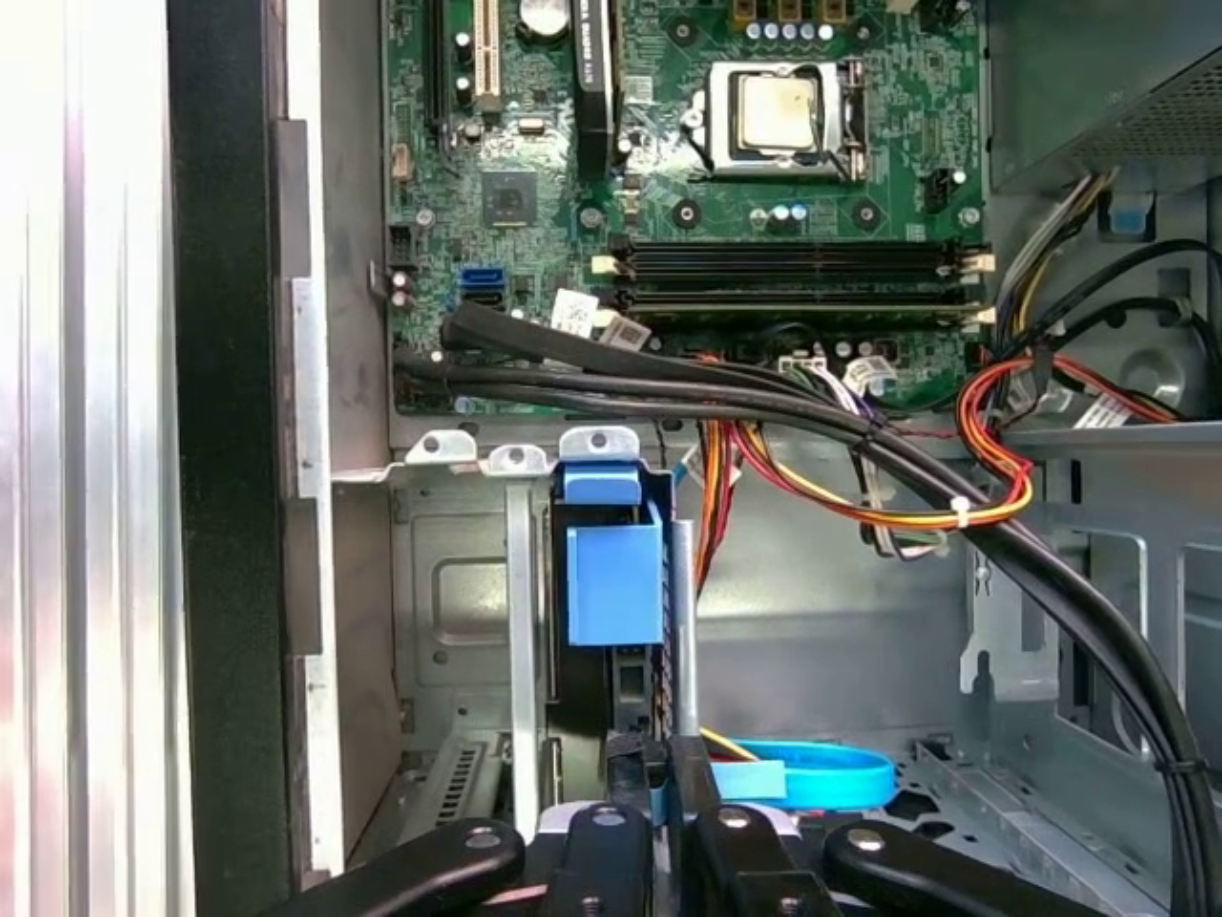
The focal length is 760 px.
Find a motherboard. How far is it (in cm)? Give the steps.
Location: (722, 170)
Opposite edges: (388, 200), (982, 200)
Apparent size = 982 - 388 = 594 px
True size ≈ 24.4 cm
Distance from the camera = focal length * true size / apparent size = 760 * 24.4 / 594 = 31.2 cm
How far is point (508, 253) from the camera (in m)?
0.303
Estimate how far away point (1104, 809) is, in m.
0.252
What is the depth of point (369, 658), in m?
0.268
